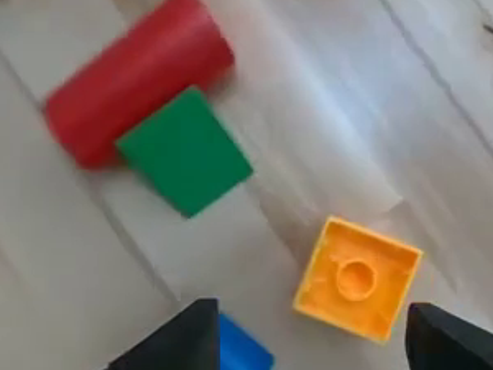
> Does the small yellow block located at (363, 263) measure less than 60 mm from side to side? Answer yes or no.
yes
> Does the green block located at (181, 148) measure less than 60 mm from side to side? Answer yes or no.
yes
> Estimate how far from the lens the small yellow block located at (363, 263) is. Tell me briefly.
Estimated at 167 mm.
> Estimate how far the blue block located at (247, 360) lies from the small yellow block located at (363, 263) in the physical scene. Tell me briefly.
approx 49 mm
